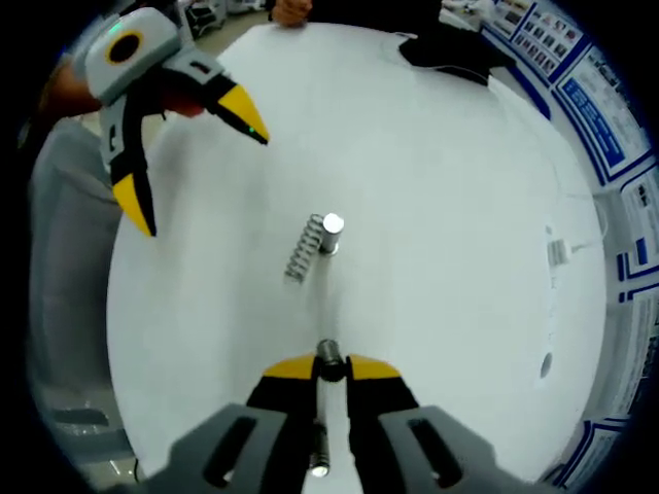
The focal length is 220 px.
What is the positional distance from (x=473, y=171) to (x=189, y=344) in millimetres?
352

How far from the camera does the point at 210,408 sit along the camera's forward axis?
13.5 centimetres

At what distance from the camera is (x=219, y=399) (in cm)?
13.9

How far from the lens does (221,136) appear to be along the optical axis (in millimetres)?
190

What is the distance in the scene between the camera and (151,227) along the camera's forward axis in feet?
0.349

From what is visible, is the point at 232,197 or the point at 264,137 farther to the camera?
the point at 232,197

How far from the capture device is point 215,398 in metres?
0.138

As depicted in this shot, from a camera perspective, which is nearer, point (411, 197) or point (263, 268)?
point (263, 268)

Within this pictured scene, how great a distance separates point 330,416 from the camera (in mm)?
146

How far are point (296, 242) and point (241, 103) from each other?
11.4 cm

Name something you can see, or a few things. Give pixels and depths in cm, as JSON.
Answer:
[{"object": "spring", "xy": [304, 249], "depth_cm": 17.1}]

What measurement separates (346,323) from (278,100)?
255mm

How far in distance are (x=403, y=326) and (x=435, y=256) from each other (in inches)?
2.73

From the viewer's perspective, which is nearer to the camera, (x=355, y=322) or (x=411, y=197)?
(x=355, y=322)

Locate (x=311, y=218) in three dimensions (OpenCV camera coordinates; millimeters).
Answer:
(-17, -29, 173)

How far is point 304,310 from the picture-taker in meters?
0.163

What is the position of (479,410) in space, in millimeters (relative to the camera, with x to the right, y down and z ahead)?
(164, 175, 153)

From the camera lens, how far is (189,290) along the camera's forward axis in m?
0.156
